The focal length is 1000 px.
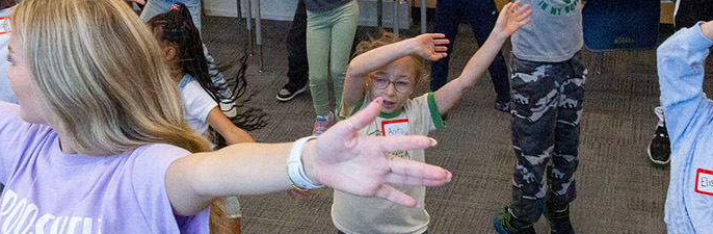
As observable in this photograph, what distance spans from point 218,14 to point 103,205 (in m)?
5.23

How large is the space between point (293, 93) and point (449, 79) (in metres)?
0.78

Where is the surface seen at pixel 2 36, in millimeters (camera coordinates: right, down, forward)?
(-991, -223, 2743)

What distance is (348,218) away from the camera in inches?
97.6

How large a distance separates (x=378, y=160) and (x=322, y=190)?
2.65 m

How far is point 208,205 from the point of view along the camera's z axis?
1.30 m

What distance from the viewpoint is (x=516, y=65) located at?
9.98 feet

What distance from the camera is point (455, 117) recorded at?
453cm

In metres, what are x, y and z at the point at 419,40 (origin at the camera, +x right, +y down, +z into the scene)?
(0.14, -0.18, 2.28)

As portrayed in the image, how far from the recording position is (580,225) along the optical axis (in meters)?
3.46

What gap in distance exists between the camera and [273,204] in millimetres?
3613

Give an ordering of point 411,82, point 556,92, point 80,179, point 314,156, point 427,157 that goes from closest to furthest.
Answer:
point 314,156 < point 80,179 < point 411,82 < point 556,92 < point 427,157

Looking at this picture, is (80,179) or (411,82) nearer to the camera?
(80,179)

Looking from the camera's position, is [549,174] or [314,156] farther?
[549,174]

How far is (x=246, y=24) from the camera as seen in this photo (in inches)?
226

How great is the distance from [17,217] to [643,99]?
3.79 m

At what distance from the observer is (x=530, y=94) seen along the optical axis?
298 cm

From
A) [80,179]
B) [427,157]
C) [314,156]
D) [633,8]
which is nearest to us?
[314,156]

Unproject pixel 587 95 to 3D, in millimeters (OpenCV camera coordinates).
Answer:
(1093, -105, 4796)

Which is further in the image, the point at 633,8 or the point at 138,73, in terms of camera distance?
the point at 633,8

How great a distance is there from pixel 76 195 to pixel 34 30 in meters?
0.24

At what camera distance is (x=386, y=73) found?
2.44m

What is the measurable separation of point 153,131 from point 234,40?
455 centimetres
